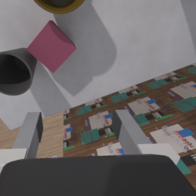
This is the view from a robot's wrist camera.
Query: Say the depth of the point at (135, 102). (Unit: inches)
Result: It's roughly 34.4 inches from the lens.
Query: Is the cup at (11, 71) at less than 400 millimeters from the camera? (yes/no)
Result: yes
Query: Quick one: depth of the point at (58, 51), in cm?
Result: 21.1 centimeters from the camera.
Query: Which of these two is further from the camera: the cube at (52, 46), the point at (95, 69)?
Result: I'd go with the point at (95, 69).
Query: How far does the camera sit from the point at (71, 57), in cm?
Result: Looks like 27.5 centimeters.
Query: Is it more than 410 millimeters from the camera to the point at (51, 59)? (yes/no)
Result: no
